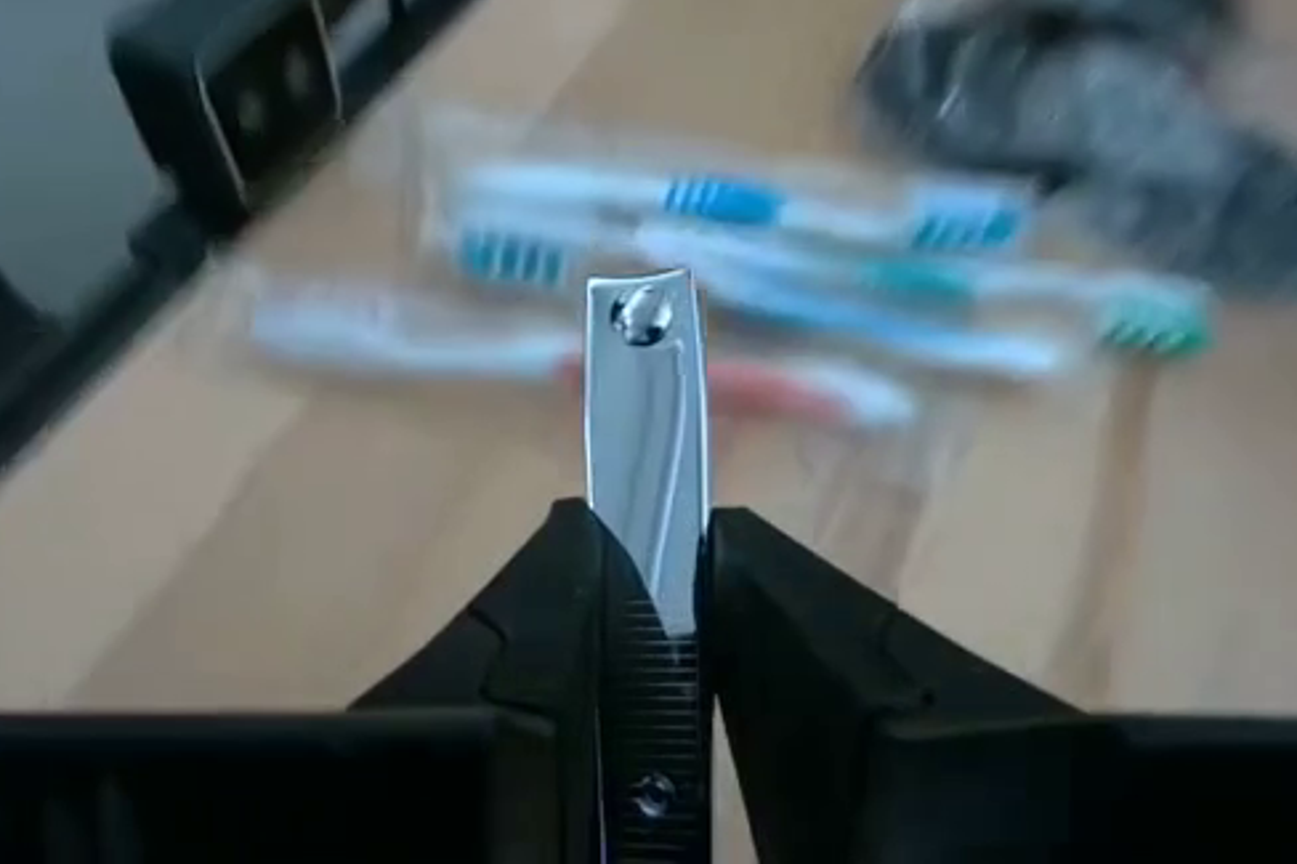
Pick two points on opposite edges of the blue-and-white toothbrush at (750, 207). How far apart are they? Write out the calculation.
Actual size ≈ 15.7 cm
Edges: (452, 191), (1026, 222)
Size in the image = √((1026 - 452)² + (222 - 191)²) = 575 px
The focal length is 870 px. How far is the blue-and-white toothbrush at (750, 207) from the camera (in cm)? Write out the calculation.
Distance from the camera = focal length · actual size / size in the image = 870 · 15.7 / 575 = 23.8 cm
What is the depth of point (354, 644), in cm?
17.8
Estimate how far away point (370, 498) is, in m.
0.195
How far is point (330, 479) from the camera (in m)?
0.196
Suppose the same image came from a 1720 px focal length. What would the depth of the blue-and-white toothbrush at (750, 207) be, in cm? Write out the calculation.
Distance from the camera = focal length · actual size / size in the image = 1720 · 15.7 / 575 = 47.0 cm
